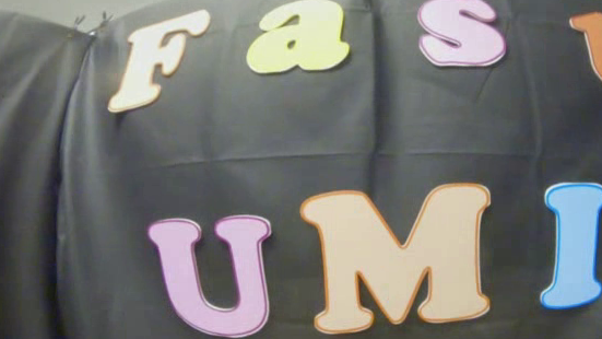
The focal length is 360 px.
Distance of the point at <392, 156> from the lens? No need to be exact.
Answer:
~70 cm.
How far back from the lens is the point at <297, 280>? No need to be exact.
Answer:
~70 cm.
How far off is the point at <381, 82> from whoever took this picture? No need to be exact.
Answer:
~74 cm.
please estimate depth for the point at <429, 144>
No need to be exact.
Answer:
~69 cm.
